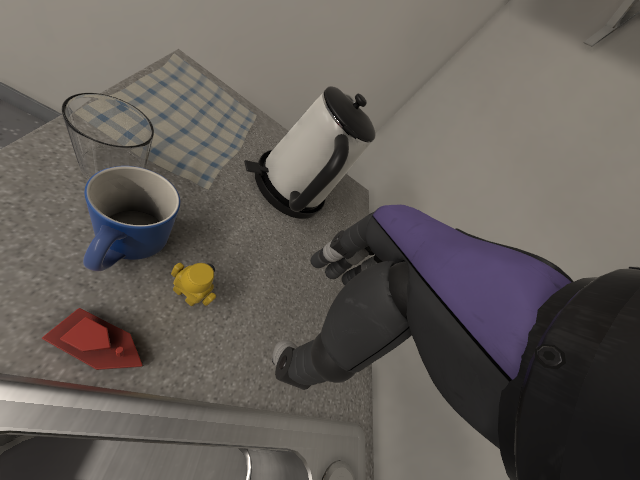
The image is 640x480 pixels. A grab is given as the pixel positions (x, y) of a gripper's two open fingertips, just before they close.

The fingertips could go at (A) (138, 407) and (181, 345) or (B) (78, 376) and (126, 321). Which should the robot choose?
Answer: B

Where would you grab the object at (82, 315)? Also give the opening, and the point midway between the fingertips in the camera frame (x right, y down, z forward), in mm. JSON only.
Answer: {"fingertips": [[74, 375], [128, 320]], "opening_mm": 60, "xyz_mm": [-231, 113, 242]}

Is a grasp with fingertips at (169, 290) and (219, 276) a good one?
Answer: Yes

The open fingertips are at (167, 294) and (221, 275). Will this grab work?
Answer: Yes

